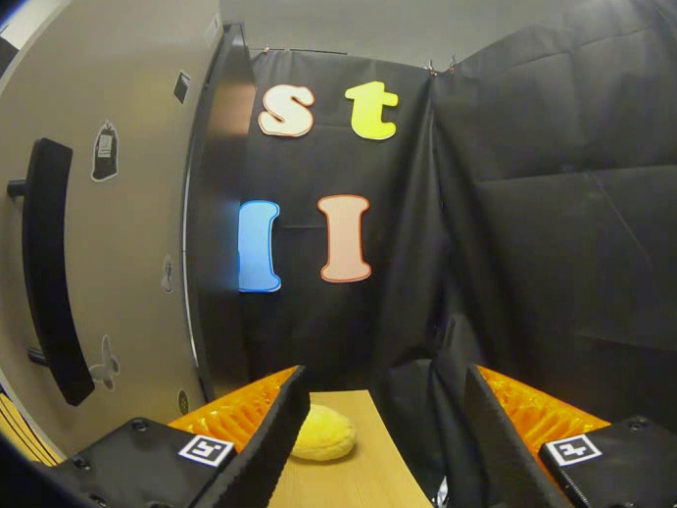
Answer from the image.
### The surface at <463, 283> and the surface at <190, 201>: distance in metres? Return JSON.
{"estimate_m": 0.615}

### am i right that the surface at <345, 144> is further from camera than the surface at <174, 248>
Return JSON.
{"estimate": true}

### The surface at <463, 283> — depth in metres? Return JSON.
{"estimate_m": 0.704}

### For the surface at <377, 210> and the surface at <190, 201>, whose distance to the camera is larger? Return JSON.
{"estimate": "surface at <377, 210>"}

### is the surface at <383, 434> nearer to camera compared to the surface at <250, 137>
Return JSON.
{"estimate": true}

